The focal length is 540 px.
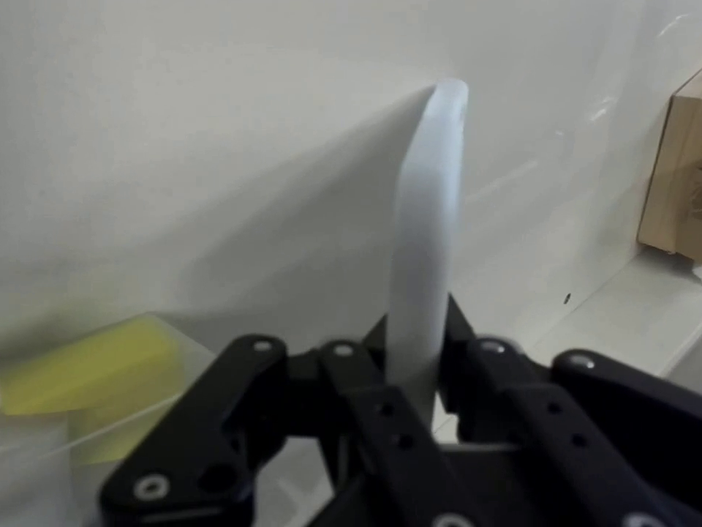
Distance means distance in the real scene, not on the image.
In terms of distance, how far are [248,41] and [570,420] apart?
0.174 metres

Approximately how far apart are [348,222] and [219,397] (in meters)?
0.192

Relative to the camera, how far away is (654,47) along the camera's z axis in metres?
0.449

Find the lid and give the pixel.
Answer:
(430, 213)

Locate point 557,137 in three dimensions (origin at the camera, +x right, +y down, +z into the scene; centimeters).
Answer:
(15.1, -9.3, 40.5)

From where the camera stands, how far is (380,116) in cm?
27.1

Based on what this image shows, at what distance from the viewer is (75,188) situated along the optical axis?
182 millimetres

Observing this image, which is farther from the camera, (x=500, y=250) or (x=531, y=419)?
(x=500, y=250)

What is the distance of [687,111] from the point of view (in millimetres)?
527

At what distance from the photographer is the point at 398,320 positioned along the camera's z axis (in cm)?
13.9

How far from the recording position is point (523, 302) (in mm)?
500

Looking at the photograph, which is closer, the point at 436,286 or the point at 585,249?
the point at 436,286

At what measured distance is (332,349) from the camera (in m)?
0.126

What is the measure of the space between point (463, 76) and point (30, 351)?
25.1 cm

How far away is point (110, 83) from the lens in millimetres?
176

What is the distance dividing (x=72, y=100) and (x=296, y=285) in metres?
0.143

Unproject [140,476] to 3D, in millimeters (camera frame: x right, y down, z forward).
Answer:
(-34, 34, 84)

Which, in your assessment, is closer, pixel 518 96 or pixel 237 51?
pixel 237 51
